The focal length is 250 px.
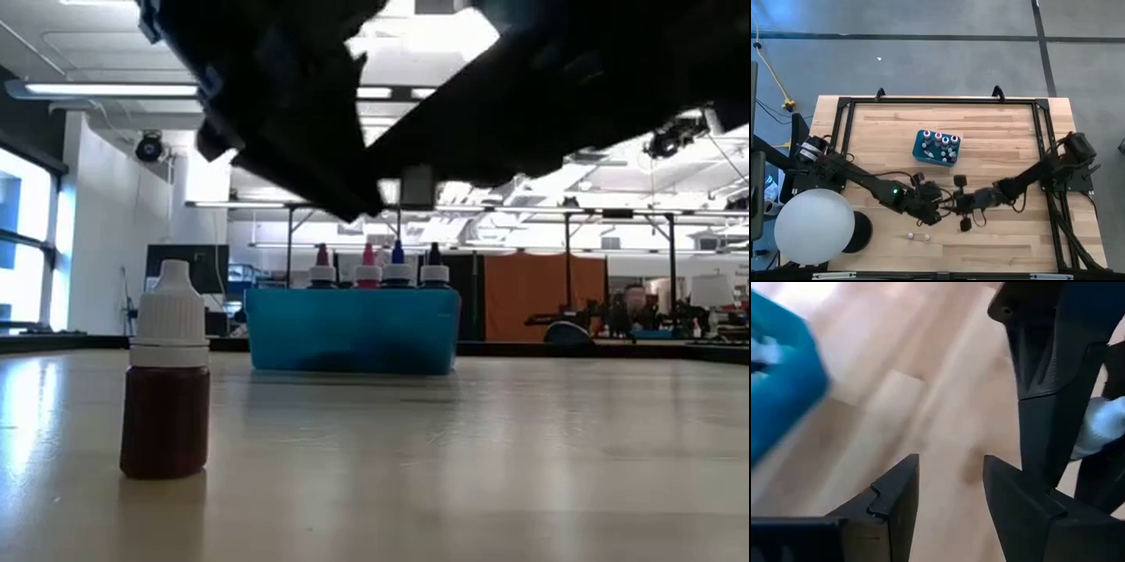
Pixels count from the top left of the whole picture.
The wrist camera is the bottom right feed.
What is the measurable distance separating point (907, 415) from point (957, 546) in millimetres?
117

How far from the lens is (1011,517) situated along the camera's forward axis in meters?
0.080

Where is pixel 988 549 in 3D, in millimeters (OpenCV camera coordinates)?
(39, 98, 193)

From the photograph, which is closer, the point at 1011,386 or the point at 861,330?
the point at 1011,386

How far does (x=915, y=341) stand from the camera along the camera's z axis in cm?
26.5

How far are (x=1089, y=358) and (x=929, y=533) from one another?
163 mm

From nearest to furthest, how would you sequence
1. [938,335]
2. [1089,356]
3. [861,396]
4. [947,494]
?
[1089,356] < [947,494] < [861,396] < [938,335]

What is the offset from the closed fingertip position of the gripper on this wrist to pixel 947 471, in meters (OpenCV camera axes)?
(0.000, 0.021, 0.103)

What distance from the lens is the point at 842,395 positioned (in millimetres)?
236

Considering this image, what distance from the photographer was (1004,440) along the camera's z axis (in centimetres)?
22.6

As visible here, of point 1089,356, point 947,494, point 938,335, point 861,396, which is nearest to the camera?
point 1089,356

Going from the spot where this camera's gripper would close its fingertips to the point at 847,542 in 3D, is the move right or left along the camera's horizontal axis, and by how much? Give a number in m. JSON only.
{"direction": "left", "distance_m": 0.021}

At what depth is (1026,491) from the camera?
7.3cm

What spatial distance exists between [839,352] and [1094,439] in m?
0.238

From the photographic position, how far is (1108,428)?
0.097 metres

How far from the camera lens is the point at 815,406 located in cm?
23.2

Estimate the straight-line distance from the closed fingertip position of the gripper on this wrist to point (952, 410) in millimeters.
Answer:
129

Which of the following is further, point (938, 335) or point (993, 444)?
point (938, 335)

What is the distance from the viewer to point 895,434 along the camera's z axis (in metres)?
0.223

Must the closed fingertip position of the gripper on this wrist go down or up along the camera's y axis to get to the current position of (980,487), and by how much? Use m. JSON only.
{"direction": "down", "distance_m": 0.035}

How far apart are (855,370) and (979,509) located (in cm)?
17.4

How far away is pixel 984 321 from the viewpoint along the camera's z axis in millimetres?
279

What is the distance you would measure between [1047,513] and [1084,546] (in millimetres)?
13

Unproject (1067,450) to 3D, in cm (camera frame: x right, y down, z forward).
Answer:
(5.0, 1.1, 9.7)

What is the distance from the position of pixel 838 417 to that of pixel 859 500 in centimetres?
17.8

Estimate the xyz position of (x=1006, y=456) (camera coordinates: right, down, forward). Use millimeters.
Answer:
(59, 30, 221)

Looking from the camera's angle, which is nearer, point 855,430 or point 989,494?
point 989,494
